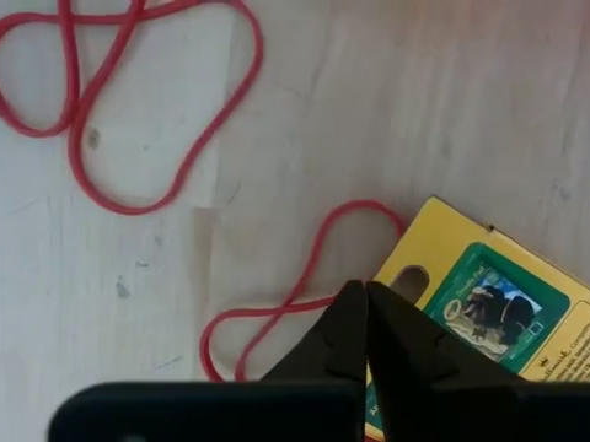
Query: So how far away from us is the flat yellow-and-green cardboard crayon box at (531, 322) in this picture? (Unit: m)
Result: 0.108 meters
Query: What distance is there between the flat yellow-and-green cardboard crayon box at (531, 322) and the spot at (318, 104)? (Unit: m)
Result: 0.086 meters
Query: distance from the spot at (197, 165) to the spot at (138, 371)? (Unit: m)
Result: 0.071 meters
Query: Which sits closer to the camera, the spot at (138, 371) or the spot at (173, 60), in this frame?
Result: the spot at (173, 60)
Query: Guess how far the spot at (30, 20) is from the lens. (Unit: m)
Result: 0.113 meters
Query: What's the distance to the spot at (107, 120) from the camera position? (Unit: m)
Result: 0.116 meters
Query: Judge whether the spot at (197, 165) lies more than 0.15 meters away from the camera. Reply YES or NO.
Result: NO
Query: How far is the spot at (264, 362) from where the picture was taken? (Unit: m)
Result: 0.127 meters
